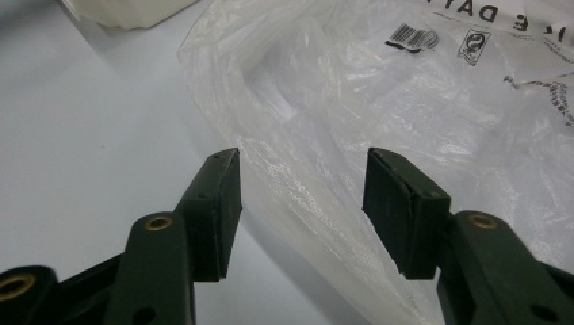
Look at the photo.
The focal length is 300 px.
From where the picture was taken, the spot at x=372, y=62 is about 220 mm away.
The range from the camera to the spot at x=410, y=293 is 134 mm.
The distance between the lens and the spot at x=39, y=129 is 242 mm.
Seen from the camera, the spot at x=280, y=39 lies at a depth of 241 mm.
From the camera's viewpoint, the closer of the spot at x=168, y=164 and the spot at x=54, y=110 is the spot at x=168, y=164.
